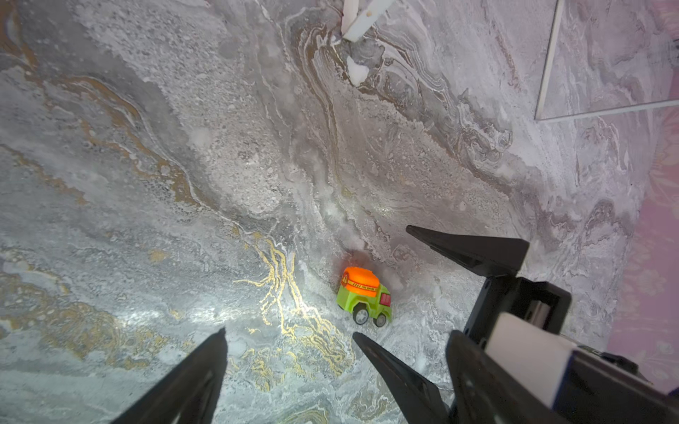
Operator: Can you estimate how wide the orange-green truck actually is in cm?
Robot: 5 cm.
